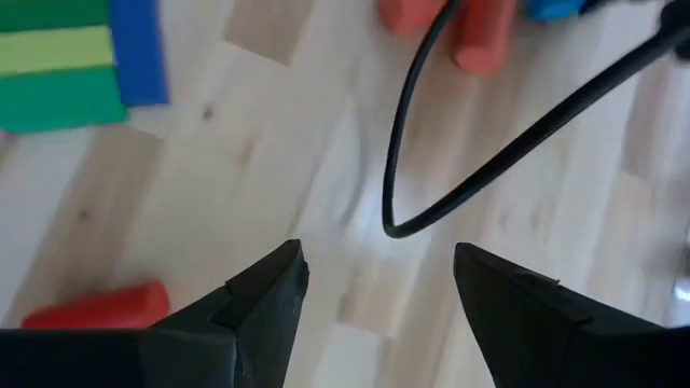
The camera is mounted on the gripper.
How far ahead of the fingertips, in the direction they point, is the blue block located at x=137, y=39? Roughly 0.126 meters.
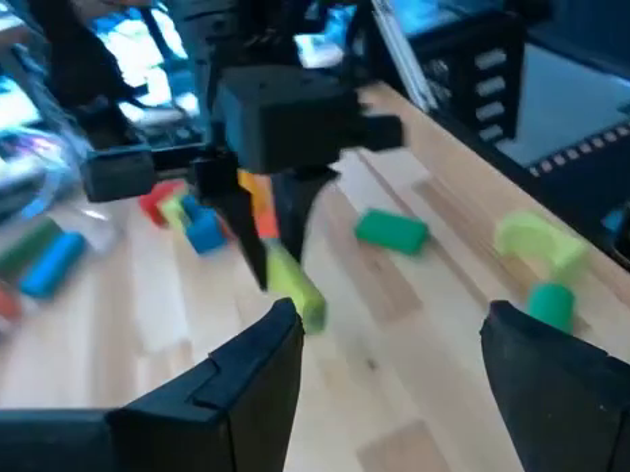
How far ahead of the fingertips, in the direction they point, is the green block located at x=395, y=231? Roughly 0.258 meters.
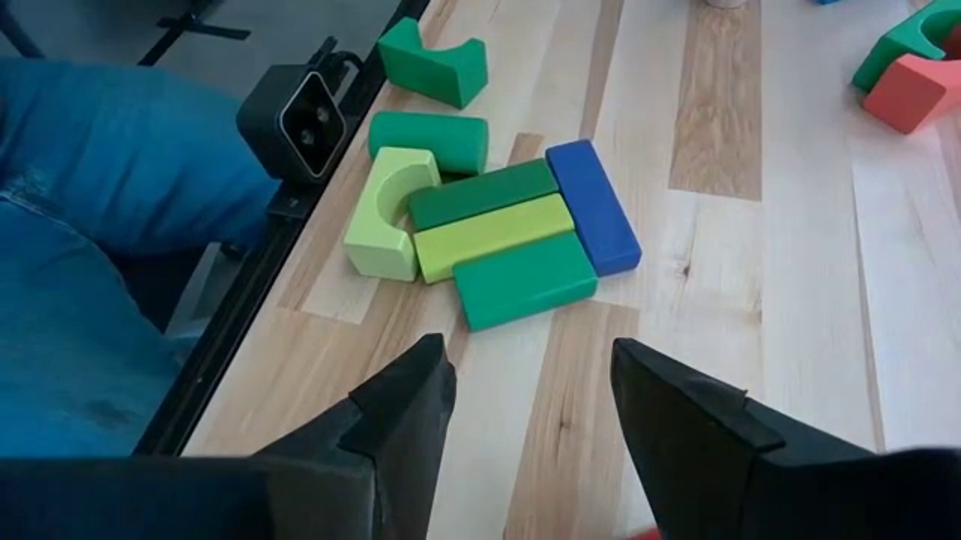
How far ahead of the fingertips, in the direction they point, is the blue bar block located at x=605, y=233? Roughly 0.124 meters.
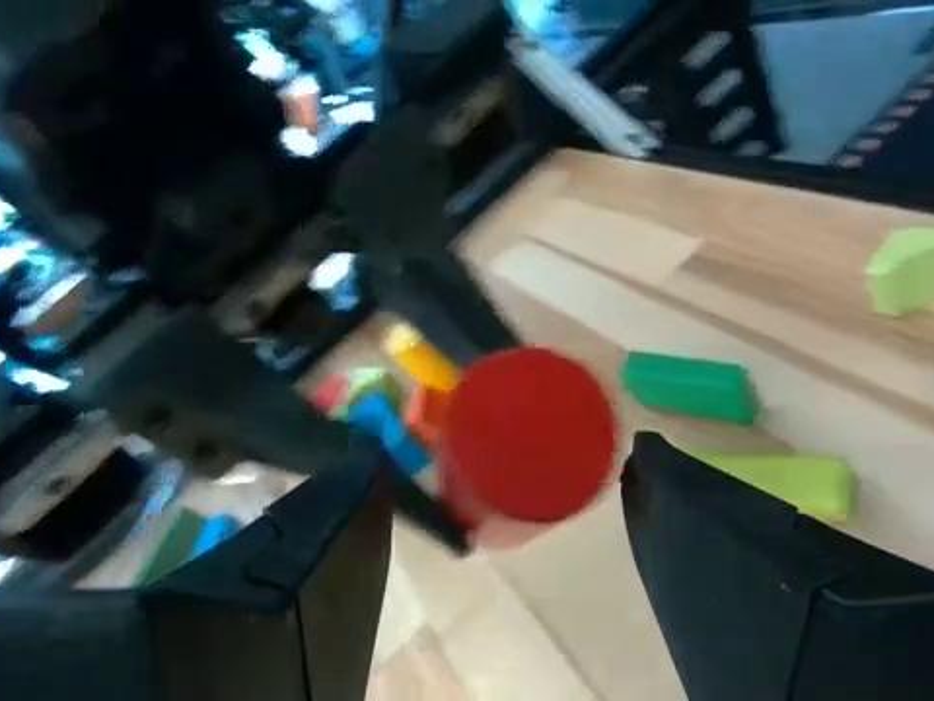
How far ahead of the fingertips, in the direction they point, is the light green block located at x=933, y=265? Roughly 0.165 meters.
